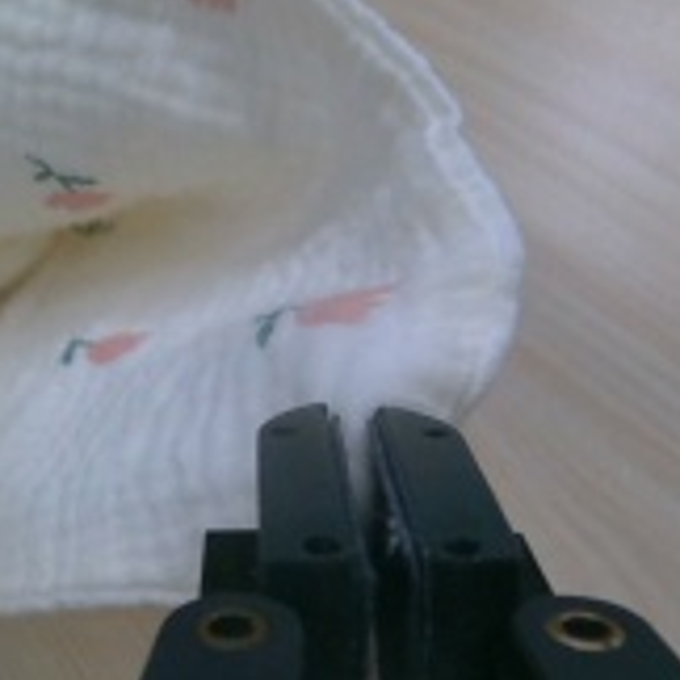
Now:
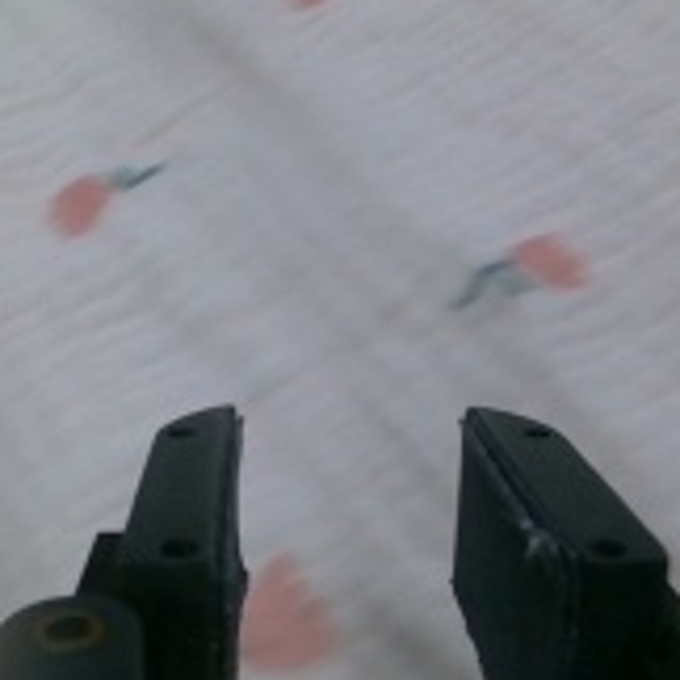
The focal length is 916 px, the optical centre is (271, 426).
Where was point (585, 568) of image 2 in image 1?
on the gripper
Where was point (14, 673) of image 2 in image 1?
on the gripper
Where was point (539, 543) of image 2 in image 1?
on the gripper
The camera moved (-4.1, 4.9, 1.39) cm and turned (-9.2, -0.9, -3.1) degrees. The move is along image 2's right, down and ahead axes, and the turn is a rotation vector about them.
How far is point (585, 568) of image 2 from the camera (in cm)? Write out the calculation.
In image 1: it moves with the camera, so can't triangulate
Depth: about 7.1 cm
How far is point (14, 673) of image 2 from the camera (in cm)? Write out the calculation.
In image 1: it moves with the camera, so can't triangulate
Depth: about 6.3 cm
